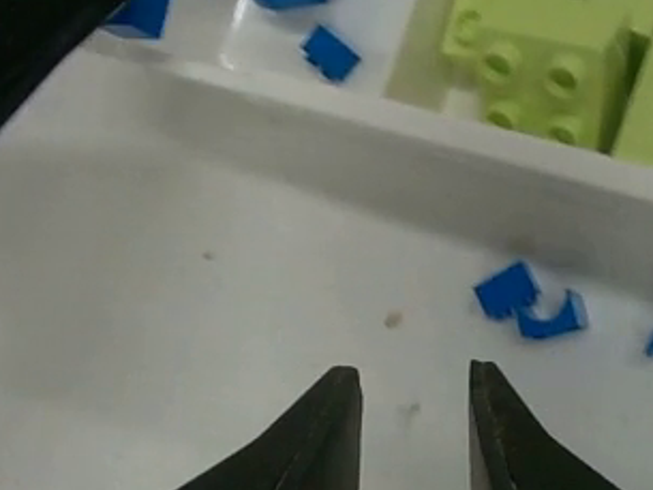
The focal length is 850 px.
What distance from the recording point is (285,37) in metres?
0.282

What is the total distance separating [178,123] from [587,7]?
15.6 centimetres

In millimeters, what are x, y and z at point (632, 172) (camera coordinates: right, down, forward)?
(60, -14, 161)

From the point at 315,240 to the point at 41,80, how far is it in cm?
10.6

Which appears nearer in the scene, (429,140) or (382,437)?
(429,140)

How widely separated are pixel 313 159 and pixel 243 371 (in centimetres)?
7.0

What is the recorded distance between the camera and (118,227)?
0.305 metres

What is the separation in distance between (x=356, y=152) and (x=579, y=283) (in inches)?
3.19

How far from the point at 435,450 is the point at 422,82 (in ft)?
0.337

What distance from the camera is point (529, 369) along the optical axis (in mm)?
228

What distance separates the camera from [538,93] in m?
0.193

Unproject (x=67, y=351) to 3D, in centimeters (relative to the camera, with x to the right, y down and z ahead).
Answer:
(-8.9, 3.7, 30.7)

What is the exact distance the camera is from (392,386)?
247mm

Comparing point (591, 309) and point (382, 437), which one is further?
point (382, 437)

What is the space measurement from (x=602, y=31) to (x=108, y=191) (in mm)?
189

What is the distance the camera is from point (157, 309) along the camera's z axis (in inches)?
11.47

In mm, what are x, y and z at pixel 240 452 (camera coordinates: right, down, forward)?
(-10, 25, 104)

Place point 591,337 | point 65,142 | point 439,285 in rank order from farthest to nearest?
point 65,142, point 439,285, point 591,337

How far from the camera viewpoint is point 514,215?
0.777ft

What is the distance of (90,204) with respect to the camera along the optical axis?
0.313m

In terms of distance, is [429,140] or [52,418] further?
[52,418]

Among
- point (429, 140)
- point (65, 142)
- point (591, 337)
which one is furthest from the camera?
point (65, 142)

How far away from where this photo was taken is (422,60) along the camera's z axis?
0.226m
